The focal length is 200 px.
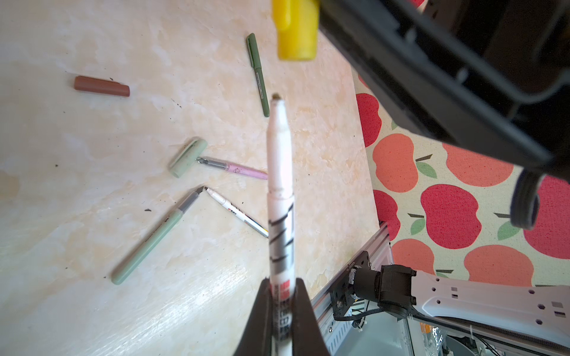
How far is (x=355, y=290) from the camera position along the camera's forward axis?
469 millimetres

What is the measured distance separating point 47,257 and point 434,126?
0.915 ft

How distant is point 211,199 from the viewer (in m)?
0.273

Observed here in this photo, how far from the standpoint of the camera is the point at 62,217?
17.5 cm

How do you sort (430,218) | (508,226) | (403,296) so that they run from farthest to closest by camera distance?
1. (430,218)
2. (508,226)
3. (403,296)

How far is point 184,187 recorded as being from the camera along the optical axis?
0.250 metres

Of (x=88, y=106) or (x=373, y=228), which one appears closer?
(x=88, y=106)

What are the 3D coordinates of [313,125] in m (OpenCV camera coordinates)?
(0.078, -0.107, 0.471)

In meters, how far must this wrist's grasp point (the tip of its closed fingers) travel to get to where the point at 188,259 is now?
0.191

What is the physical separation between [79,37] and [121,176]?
0.134 metres

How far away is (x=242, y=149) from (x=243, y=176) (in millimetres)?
42

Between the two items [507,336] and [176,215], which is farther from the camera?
[507,336]

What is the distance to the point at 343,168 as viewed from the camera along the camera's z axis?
1.805 ft

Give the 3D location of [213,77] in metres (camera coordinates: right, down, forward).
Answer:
(-0.100, -0.135, 0.298)

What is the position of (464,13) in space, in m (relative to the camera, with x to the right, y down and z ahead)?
(0.061, -0.049, 0.066)

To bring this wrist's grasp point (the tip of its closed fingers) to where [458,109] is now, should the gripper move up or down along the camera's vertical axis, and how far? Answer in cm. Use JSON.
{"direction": "up", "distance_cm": 6.7}

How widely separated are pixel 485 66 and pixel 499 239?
0.755 m

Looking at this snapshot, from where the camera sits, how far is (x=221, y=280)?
0.875 ft

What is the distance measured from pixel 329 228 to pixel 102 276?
0.395 metres

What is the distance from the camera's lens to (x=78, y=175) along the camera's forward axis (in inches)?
7.27

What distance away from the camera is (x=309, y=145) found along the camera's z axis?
0.449 meters

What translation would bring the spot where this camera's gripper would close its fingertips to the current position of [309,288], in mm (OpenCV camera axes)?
(58, 159, 296)

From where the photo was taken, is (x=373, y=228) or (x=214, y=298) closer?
(x=214, y=298)

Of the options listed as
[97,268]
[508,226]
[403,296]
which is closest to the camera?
[97,268]

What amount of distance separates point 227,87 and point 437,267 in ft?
2.579

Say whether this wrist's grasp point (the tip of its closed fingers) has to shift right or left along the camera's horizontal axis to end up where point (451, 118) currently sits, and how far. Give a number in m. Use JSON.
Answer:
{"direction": "right", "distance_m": 0.049}

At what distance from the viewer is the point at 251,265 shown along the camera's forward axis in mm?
303
